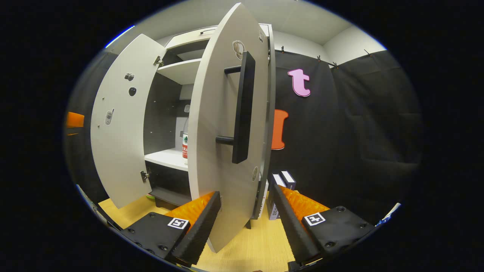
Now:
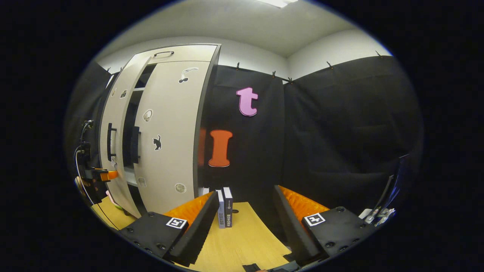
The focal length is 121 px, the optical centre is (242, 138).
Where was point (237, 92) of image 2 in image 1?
[289, 72]
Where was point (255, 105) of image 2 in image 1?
[308, 87]
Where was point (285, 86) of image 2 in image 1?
[332, 70]
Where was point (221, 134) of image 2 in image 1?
[277, 114]
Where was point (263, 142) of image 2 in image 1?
[318, 126]
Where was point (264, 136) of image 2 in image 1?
[319, 119]
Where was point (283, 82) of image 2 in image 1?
[330, 66]
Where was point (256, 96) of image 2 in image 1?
[308, 78]
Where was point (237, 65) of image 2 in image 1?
[282, 49]
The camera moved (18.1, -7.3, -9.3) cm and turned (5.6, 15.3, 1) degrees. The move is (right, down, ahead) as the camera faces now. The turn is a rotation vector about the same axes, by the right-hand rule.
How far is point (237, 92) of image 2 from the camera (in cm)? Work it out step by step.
Match in image 1: (289, 72)
Lens distortion: too large to triangulate
Estimated depth ≈ 107.5 cm
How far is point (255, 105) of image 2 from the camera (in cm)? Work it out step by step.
Match in image 1: (308, 87)
Lens distortion: too large to triangulate
Estimated depth ≈ 110.9 cm
